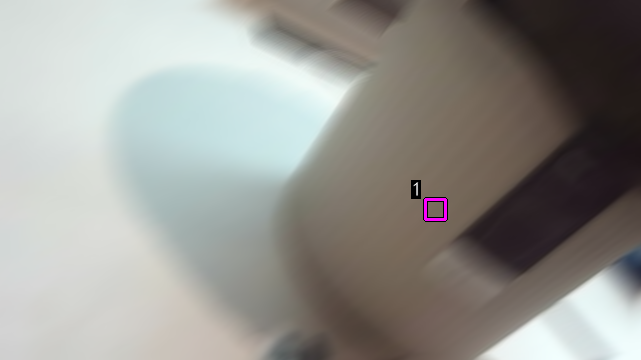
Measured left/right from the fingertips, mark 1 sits 54 millimetres right.
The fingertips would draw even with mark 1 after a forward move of 176 millimetres.
